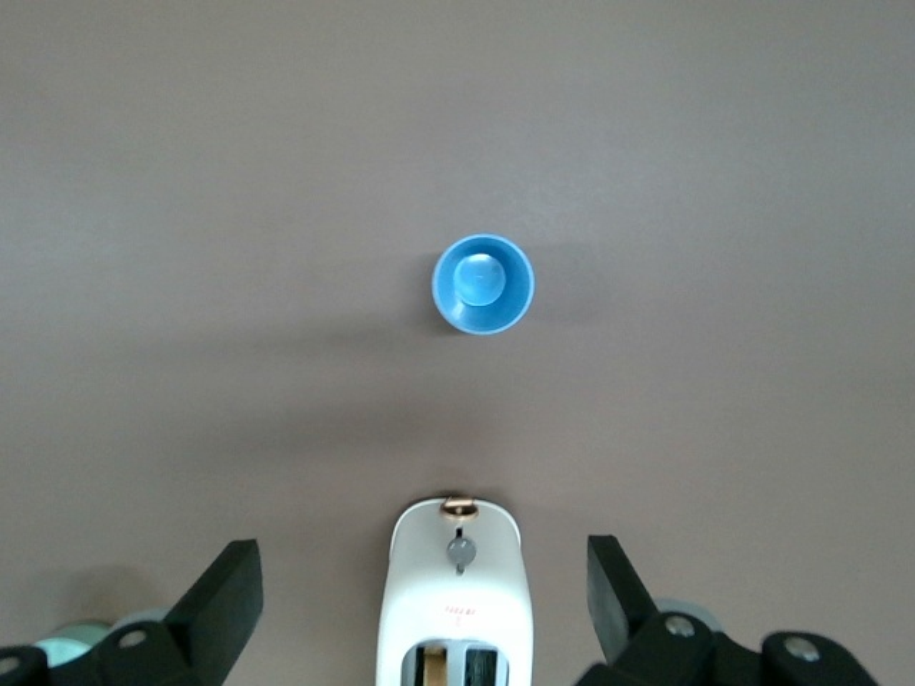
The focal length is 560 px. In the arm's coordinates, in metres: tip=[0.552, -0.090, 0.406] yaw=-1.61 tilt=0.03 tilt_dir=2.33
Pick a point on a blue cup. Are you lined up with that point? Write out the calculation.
Blue cup: pixel (483, 275)
Where the gripper would land: (456, 346)
Gap right in the image ≈ 0.029 m
Gap up in the image ≈ 0.073 m
Image right, in the arm's axes = (cos(yaw), sin(yaw)) = (cos(-1.61), sin(-1.61)) = (-0.039, -0.999)
Image up, in the arm's axes = (-sin(yaw), cos(yaw)) = (0.999, -0.039)
Move = gap right · image right + gap up · image up = 0.029 · (-0.039, -0.999) + 0.073 · (0.999, -0.039) = (0.072, -0.032) m
New position = tip + move = (0.552, -0.090) + (0.072, -0.032) = (0.624, -0.122) m
Distance to move = √(0.072² + (-0.032)²) = 0.079 m
Lined up (within 0.02 m)? 0.079 ≥ 0.02, so no
